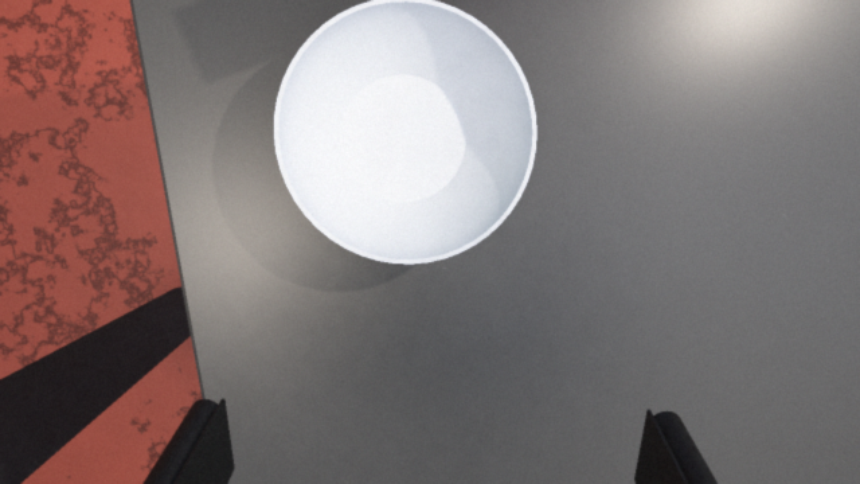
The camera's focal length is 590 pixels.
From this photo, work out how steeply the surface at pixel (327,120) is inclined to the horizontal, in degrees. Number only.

40

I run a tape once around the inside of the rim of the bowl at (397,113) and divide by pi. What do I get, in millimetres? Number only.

108

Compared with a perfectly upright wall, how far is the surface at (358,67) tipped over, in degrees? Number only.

49

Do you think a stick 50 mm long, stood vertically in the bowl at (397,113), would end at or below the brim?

Nope

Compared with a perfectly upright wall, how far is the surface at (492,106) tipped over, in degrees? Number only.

46

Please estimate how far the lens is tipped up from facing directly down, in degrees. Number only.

9

